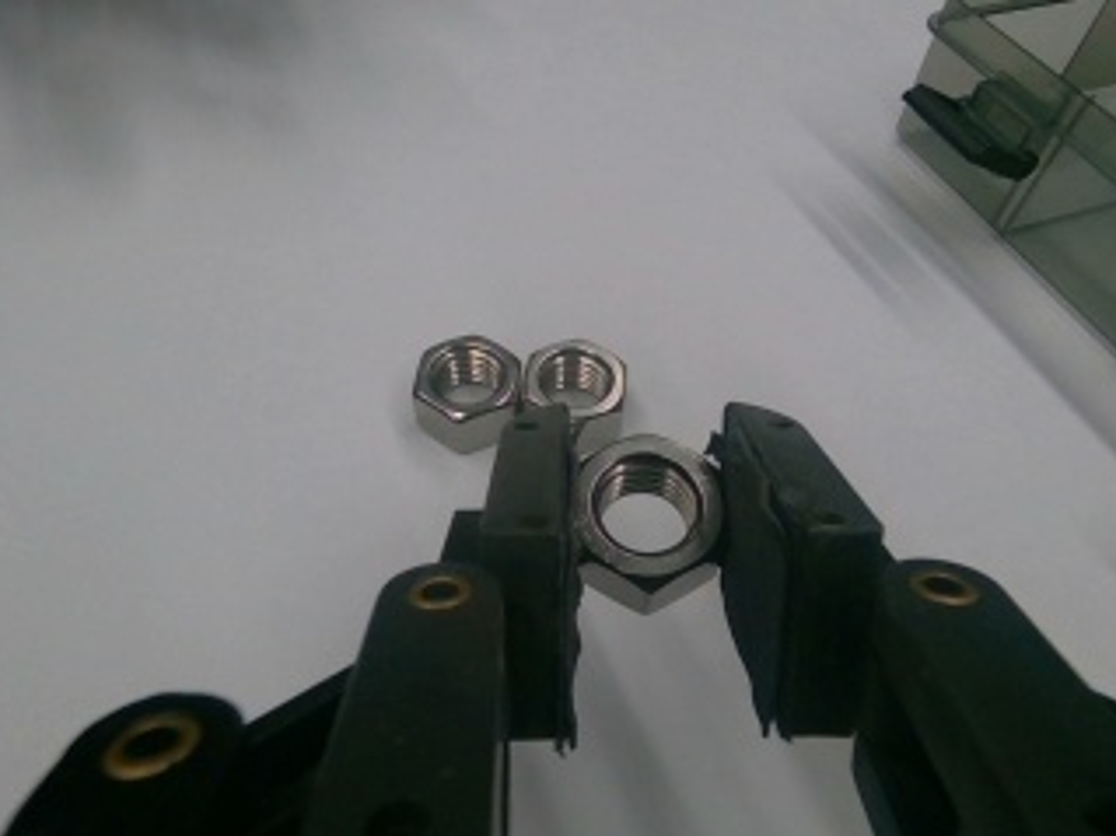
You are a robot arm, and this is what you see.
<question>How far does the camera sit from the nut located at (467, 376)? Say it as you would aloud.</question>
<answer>Sixteen centimetres.</answer>
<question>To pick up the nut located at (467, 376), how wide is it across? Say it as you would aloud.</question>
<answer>Two centimetres.</answer>
